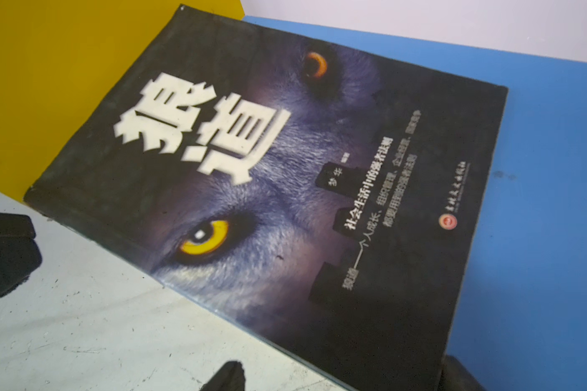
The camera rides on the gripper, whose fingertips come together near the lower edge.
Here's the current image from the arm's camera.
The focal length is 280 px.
the black wolf-cover book at (287, 187) from fingertips, gripper axes: 0.020 meters left; 0.040 meters up; 0.059 meters forward
